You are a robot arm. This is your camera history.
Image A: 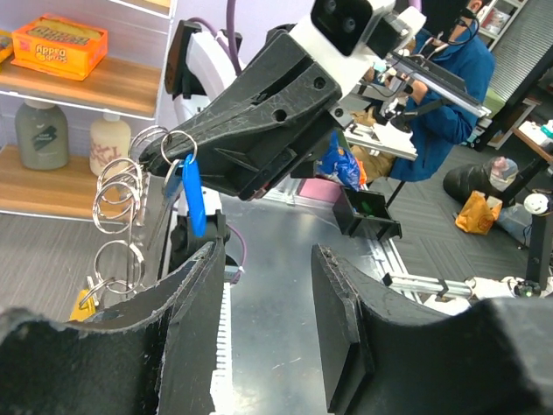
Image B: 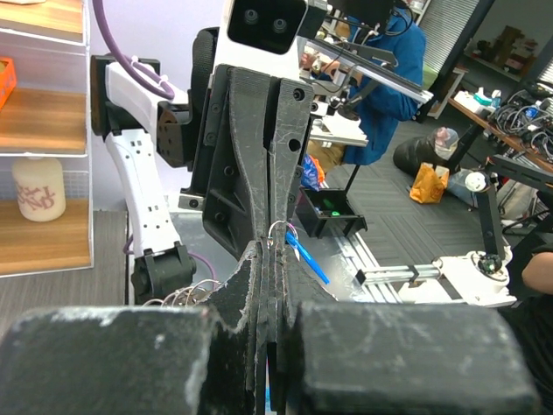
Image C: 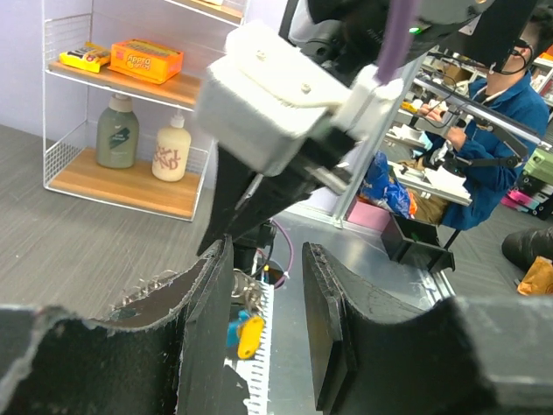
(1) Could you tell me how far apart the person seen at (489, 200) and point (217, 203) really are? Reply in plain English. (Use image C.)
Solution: The estimated distance from point (217, 203) to the person seen at (489, 200) is 1.512 metres.
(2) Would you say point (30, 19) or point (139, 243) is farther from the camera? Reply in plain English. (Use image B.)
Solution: Checking point (30, 19) against point (139, 243), the farther from the camera turns out to be point (139, 243).
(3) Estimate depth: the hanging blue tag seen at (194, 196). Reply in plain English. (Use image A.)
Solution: The hanging blue tag seen at (194, 196) is at a depth of 0.179 metres.
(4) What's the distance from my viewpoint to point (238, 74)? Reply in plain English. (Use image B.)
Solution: By my estimate, point (238, 74) is 0.196 metres from the camera.
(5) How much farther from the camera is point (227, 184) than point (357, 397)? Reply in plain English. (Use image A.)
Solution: The depth gap between point (357, 397) and the farther point (227, 184) is 0.155 metres.
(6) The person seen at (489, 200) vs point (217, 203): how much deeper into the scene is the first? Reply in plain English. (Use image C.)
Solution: Along the optical axis, the person seen at (489, 200) is offset behind point (217, 203) by 1.196 metres.
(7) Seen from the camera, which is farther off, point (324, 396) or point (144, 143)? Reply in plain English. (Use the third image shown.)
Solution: Of point (324, 396) and point (144, 143), the more remote from the camera is point (144, 143).
